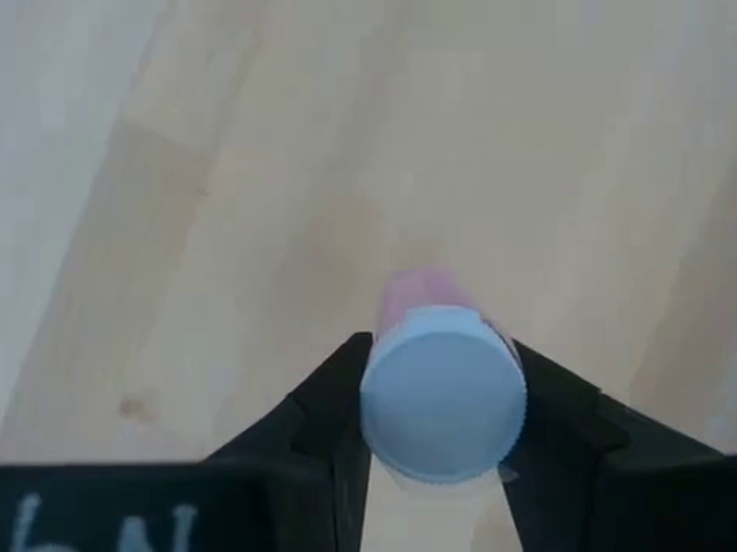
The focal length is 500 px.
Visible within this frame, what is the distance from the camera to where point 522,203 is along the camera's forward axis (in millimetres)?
245

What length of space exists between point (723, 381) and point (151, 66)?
32.8 cm

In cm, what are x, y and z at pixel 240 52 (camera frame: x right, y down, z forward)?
(-6.0, -10.5, 23.3)

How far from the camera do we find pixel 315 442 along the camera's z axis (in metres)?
0.06

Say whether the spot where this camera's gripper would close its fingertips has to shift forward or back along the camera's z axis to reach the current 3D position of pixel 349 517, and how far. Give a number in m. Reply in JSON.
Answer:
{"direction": "back", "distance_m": 0.035}

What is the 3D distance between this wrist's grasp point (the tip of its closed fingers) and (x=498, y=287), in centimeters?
14.8

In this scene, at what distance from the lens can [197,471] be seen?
36 millimetres

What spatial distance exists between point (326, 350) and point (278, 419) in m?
0.18

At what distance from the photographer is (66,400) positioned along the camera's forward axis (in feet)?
0.79

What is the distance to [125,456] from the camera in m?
0.24

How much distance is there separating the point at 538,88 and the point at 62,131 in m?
0.23

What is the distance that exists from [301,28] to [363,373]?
20.3 centimetres

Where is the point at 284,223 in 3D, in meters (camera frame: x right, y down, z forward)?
(-0.040, -0.025, 0.240)

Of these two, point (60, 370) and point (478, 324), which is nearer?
point (478, 324)

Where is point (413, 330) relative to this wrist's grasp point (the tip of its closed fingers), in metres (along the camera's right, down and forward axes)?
(-0.007, -0.009, -0.031)

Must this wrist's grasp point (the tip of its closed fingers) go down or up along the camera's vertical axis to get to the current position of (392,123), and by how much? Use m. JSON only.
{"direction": "up", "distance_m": 0.091}

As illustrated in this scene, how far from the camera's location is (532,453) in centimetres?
8.0

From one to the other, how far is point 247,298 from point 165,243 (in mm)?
46

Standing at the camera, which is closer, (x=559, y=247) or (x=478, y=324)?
(x=478, y=324)

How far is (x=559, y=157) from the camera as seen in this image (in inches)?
9.62

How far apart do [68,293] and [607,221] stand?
264mm

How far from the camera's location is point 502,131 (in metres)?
0.24

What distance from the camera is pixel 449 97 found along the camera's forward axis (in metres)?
0.24

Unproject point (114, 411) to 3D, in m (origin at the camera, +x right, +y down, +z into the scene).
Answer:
(-0.121, 0.065, 0.242)

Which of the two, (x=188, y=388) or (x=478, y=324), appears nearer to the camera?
(x=478, y=324)
